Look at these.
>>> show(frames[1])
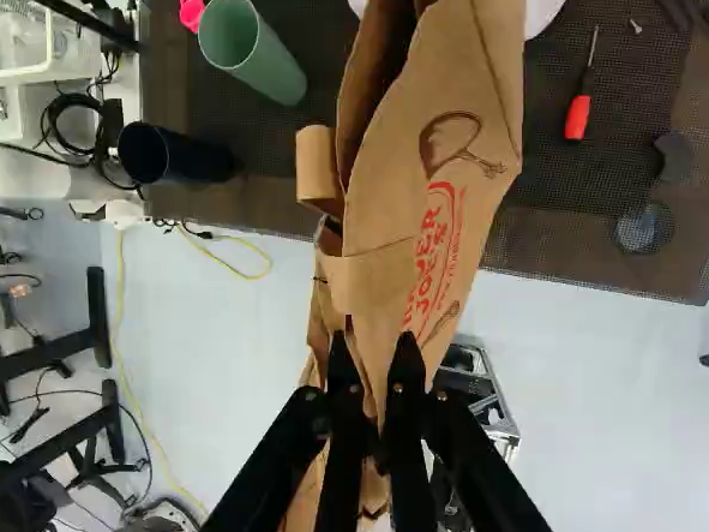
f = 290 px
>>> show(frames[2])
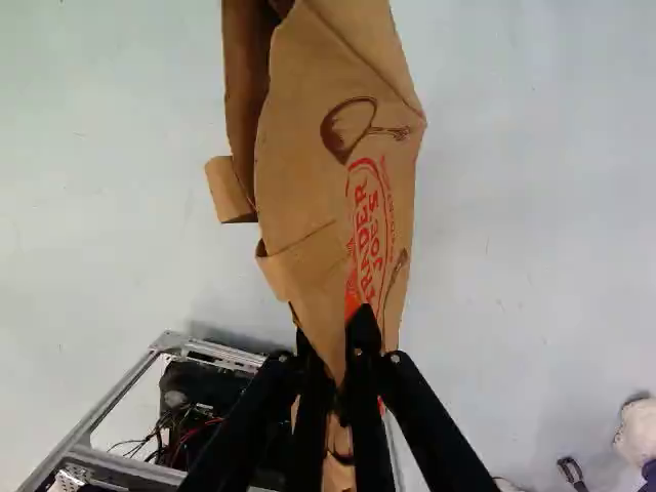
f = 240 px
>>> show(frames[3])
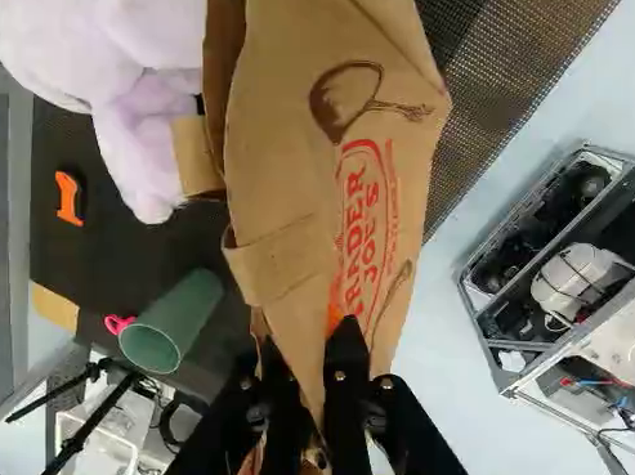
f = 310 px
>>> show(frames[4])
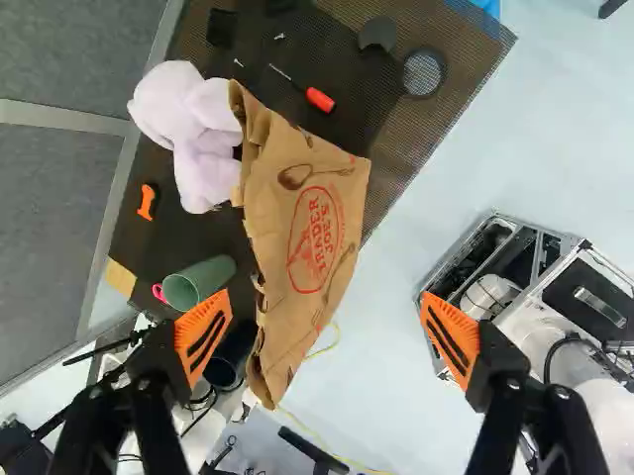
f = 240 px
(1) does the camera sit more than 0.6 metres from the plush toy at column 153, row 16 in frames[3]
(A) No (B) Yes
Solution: A
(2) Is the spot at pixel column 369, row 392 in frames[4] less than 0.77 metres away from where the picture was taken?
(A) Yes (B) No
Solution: B
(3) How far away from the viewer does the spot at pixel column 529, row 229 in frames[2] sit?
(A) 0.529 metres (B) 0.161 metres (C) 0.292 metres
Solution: A
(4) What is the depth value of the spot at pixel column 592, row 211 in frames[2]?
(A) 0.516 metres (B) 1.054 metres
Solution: A
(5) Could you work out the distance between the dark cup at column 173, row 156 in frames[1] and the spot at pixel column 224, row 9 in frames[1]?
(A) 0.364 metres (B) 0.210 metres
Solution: B
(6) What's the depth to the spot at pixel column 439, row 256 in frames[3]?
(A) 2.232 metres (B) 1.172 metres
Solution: B
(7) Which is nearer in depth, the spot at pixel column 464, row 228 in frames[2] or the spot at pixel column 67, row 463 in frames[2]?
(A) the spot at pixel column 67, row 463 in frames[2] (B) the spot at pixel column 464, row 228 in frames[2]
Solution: A
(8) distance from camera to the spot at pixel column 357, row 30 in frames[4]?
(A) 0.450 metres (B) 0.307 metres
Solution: A
